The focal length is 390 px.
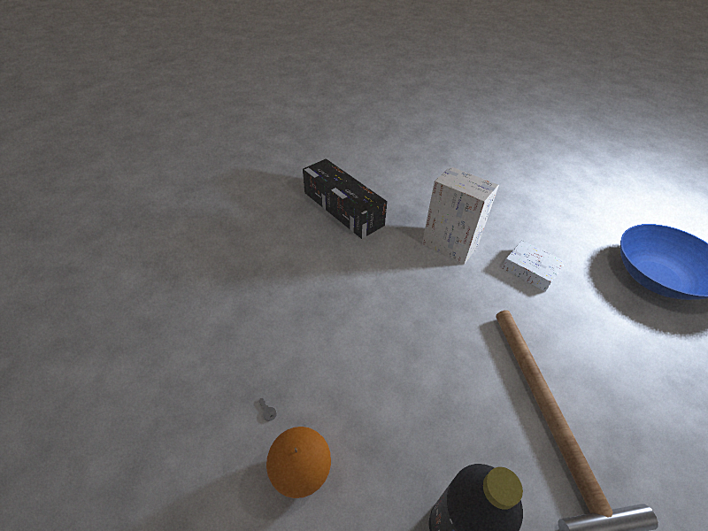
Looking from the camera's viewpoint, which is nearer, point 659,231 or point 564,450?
point 564,450

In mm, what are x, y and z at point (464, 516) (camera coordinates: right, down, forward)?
(102, 233, 360)

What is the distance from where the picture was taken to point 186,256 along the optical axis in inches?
30.78

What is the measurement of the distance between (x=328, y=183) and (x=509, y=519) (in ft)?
2.190

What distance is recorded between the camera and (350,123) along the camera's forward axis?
1167 millimetres

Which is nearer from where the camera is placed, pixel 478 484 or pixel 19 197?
pixel 478 484

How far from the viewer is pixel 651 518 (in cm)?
46.3

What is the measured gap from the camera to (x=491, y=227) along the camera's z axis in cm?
85.6

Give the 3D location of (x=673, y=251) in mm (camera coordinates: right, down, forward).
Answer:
(643, -28, 780)

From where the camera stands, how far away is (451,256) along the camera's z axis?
2.570ft

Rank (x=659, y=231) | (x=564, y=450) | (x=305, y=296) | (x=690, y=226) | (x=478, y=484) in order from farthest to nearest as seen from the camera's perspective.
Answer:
1. (x=690, y=226)
2. (x=659, y=231)
3. (x=305, y=296)
4. (x=564, y=450)
5. (x=478, y=484)

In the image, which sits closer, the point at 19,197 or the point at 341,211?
the point at 341,211

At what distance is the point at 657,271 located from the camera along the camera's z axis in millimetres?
767

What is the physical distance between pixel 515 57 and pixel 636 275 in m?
1.208

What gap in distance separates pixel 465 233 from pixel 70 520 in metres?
0.715

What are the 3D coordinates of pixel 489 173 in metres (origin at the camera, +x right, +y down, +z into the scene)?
(0.350, -0.238, 0.999)

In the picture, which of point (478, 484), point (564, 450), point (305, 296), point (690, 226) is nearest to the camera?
point (478, 484)

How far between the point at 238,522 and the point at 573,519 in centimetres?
40.5

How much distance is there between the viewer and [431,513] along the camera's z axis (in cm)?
47.4

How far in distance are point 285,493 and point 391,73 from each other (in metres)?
1.392

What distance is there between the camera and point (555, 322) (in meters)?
0.685

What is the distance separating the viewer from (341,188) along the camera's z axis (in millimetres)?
828

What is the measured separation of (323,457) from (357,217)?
46.6cm
